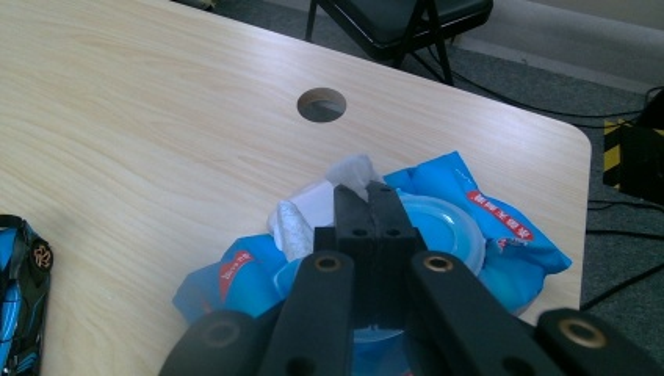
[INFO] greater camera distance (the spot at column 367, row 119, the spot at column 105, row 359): spot at column 367, row 119
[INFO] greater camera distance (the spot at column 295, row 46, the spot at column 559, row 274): spot at column 295, row 46
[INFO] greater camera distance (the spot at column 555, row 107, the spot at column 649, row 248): spot at column 555, row 107
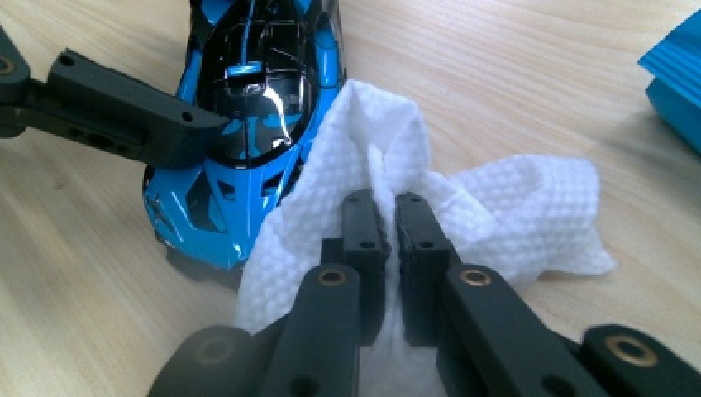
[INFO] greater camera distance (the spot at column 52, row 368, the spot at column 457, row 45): spot at column 457, row 45
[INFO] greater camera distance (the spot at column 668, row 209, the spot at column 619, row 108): spot at column 619, row 108
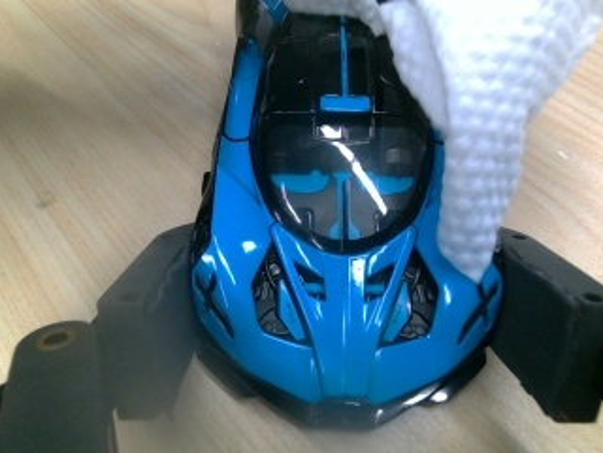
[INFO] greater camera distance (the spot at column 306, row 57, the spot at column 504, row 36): spot at column 306, row 57
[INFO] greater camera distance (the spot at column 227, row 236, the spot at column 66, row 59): spot at column 66, row 59
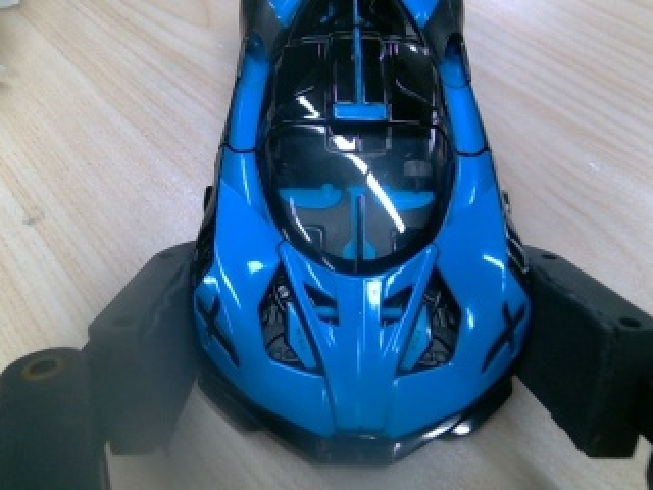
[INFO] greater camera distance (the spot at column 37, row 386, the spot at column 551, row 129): spot at column 551, row 129
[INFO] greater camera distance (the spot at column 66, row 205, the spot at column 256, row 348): spot at column 66, row 205
